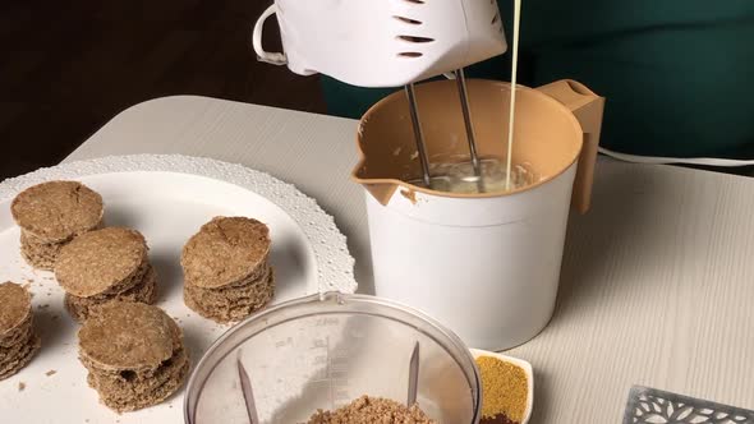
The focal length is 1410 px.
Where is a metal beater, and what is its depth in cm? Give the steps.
Position in the image: (467, 123)
Endpoints: (454, 70), (479, 190)
Size in the image = sqrt((479 - 454)**2 + (190 - 70)**2) = 123 px
Real size ~ 8.3 cm
Depth = focal length * real size / size in the image = 1410 * 8.3 / 123 = 95.1 cm
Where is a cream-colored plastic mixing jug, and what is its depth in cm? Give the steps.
Position in the image: (478, 230)
Endpoints: (442, 322), (509, 84)
Size in the image = sqrt((509 - 442)**2 + (322 - 84)**2) = 247 px
Real size ~ 16.4 cm
Depth = focal length * real size / size in the image = 1410 * 16.4 / 247 = 93.6 cm
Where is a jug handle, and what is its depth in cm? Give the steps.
Position in the image: (589, 128)
Endpoints: (574, 81), (588, 210)
Size in the image = sqrt((588 - 574)**2 + (210 - 81)**2) = 130 px
Real size ~ 9.0 cm
Depth = focal length * real size / size in the image = 1410 * 9.0 / 130 = 97.6 cm
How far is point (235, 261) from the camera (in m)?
1.019
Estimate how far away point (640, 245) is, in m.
1.065
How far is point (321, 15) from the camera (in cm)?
89.7
